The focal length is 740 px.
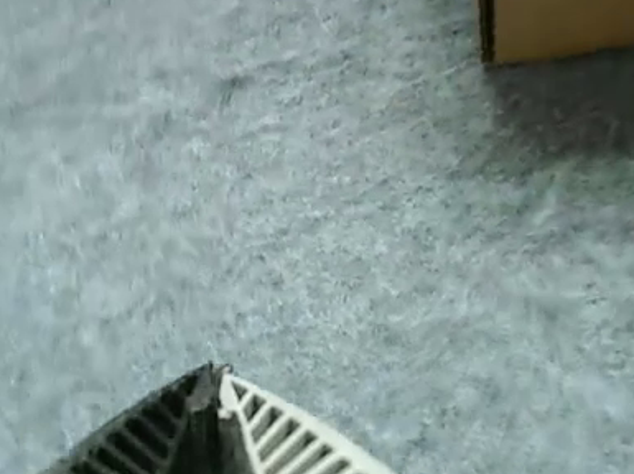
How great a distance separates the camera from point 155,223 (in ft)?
0.651

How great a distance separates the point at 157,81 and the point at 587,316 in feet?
0.429

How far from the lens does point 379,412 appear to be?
6.60 inches

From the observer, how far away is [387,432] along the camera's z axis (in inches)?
6.53

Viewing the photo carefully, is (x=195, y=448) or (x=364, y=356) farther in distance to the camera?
(x=364, y=356)

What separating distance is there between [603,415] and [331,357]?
59mm

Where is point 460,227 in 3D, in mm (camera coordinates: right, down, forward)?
(33, -2, 178)

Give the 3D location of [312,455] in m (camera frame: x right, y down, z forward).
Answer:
(-0.001, 0.030, 0.102)

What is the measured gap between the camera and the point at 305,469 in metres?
0.100

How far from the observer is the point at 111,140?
0.693 feet

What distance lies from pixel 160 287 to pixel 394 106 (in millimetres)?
76

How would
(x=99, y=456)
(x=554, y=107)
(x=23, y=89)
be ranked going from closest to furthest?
(x=99, y=456) → (x=554, y=107) → (x=23, y=89)

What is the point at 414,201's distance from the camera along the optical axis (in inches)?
7.20

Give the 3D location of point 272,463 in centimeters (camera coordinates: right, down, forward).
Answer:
(-0.6, 3.1, 10.1)

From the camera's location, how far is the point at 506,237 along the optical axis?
0.573 feet

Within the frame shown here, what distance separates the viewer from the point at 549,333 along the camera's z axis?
0.166m

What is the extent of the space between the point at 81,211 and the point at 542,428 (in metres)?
0.131

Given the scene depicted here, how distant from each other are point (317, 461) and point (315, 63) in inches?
5.03

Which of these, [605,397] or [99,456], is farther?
[605,397]

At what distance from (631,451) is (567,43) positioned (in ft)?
0.302

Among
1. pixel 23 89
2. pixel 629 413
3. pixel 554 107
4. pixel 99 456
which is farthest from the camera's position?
pixel 23 89

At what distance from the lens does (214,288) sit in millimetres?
187

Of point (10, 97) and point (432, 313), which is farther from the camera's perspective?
point (10, 97)
